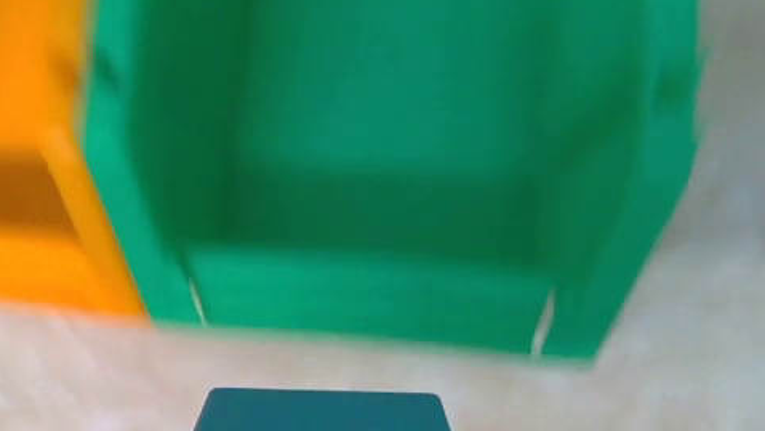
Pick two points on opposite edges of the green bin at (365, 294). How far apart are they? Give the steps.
Physical size ≈ 12.0 cm
Edges: (84, 126), (693, 126)
Apparent size = 693 - 84 = 609 px
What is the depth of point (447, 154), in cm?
19.7
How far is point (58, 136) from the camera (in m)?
0.135
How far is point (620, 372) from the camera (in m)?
0.189
